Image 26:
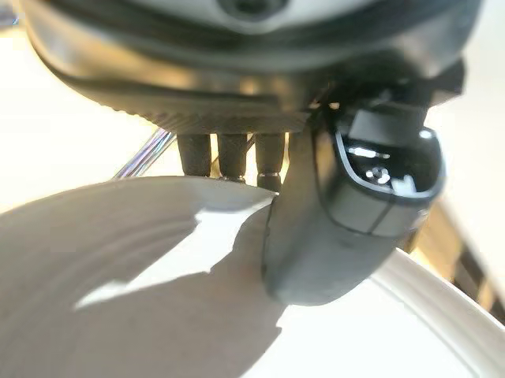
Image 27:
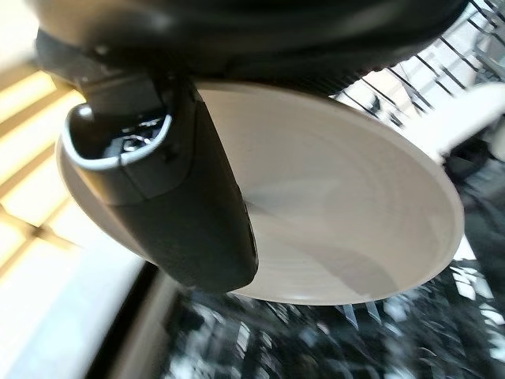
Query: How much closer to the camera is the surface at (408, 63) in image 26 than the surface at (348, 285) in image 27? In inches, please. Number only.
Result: 5
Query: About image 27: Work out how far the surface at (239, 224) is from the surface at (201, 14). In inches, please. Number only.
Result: 2
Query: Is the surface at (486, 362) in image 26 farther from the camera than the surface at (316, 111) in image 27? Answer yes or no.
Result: yes
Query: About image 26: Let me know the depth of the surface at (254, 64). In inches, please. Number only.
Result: 2
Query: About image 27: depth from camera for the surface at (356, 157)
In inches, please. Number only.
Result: 4
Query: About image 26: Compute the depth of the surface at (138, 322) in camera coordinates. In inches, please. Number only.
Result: 4
